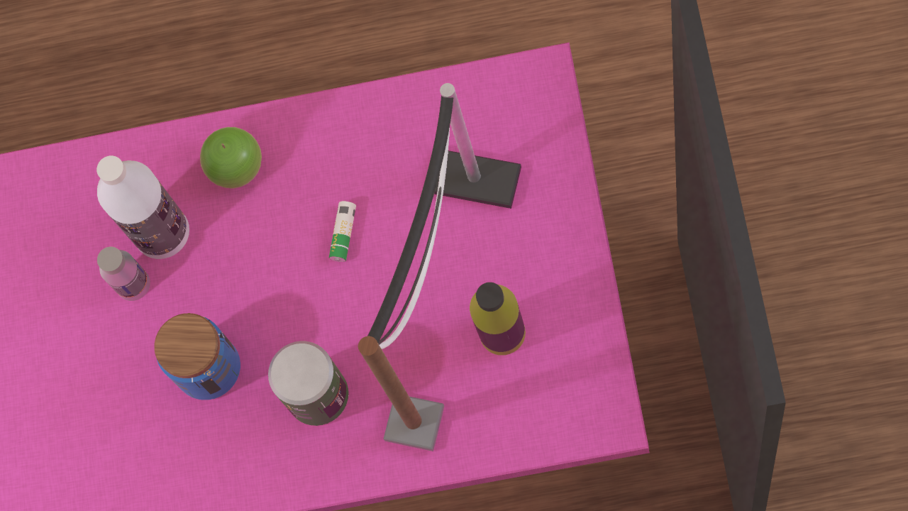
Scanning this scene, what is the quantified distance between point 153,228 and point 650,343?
1.13 m

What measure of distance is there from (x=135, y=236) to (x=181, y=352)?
165 mm

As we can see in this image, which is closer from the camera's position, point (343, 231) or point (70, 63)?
point (343, 231)

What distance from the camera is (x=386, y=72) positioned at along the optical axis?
3360 mm

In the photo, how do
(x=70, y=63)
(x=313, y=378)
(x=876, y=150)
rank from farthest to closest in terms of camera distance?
1. (x=70, y=63)
2. (x=876, y=150)
3. (x=313, y=378)

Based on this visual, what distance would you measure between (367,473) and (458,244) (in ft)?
0.96

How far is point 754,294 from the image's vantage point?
6.900 ft

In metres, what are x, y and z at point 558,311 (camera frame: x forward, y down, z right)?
(2.272, 0.066, 0.122)

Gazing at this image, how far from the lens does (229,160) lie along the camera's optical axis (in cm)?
231.0

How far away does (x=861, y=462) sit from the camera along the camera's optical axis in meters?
3.06

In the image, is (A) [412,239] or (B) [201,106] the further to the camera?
(B) [201,106]

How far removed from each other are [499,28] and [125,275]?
1.25m

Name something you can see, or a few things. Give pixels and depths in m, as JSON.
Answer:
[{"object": "jar", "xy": [196, 356], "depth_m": 2.192}]

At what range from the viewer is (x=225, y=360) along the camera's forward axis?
2225mm

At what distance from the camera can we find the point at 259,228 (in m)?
2.35

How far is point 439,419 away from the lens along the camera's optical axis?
7.337ft

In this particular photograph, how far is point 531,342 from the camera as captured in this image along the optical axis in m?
2.27

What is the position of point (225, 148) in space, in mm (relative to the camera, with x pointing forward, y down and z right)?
(2312, -127, -271)
